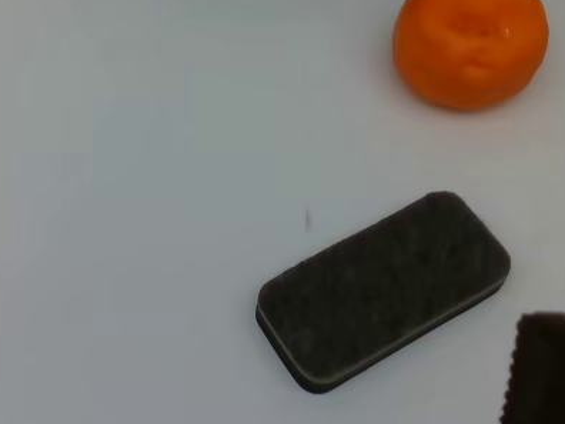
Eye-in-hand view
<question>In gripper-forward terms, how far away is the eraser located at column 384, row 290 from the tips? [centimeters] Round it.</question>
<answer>About 22 cm, forward only.</answer>
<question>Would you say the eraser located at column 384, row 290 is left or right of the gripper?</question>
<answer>Right for the eraser located at column 384, row 290.</answer>
